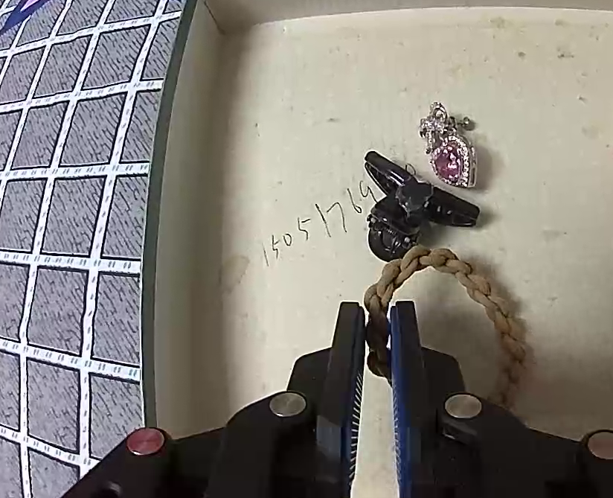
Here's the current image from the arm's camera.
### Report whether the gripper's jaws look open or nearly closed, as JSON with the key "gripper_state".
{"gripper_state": "nearly closed"}

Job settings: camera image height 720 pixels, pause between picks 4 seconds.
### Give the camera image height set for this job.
720 pixels

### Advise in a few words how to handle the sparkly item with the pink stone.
Grip gently by its edges.

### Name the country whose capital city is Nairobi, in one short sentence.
Nairobi is the capital of Kenya.

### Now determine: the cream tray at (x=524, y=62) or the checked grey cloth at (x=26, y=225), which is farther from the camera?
The checked grey cloth

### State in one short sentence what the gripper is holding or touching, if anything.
The gripper's jaws are at the braided brown loop and seem to be gripping it.

